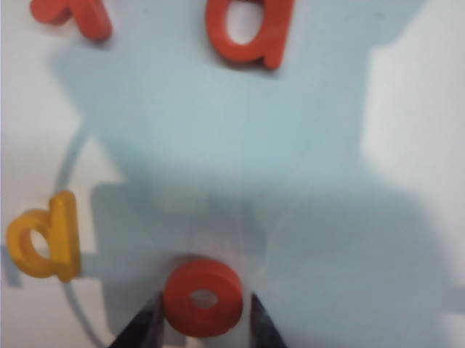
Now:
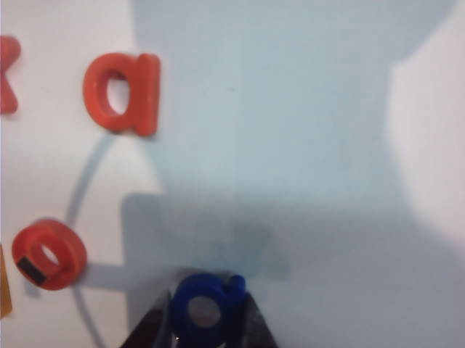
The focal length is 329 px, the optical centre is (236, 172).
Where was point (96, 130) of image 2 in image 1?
[206, 64]
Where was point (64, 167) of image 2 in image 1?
[161, 108]
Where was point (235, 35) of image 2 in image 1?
out of view
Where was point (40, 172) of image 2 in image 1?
[131, 113]
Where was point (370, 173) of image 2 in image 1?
out of view
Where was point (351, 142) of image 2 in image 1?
out of view
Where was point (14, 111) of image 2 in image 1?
[107, 37]
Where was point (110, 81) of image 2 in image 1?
[231, 5]
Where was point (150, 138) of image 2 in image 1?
[270, 75]
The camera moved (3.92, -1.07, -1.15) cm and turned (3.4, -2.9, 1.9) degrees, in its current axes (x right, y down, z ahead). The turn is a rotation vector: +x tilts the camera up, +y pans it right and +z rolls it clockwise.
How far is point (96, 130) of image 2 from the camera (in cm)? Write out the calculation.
Same point in image 1: (206, 64)
Lens distortion: small
Corrected for the turn = (206, 64) rotated by (-3.4, 2.9, -1.9) degrees = (220, 86)
Parallax in x = 220 - 96 = 124 px
Pixels from centre = 220 - 236 = -16 px
Depth = (focal length × move right - pixels from centre × move ahead) / parallax = (329 × 3.92 - (-16) × (-1.15)) / 124 = (1289.68 - 18.4) / 124 = 1271.28 / 124 = 10.3 cm
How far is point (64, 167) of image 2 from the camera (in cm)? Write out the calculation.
Same point in image 1: (161, 108)
Lens distortion: small
Corrected for the turn = (161, 108) rotated by (-3.4, 2.9, -1.9) degrees = (177, 131)
Parallax in x = 177 - 64 = 113 px
Pixels from centre = 177 - 236 = -59 px
Depth = (focal length × move right - pixels from centre × move ahead) / parallax = (329 × 3.92 - (-59) × (-1.15)) / 113 = (1289.68 - 67.85) / 113 = 1221.83 / 113 = 10.8 cm
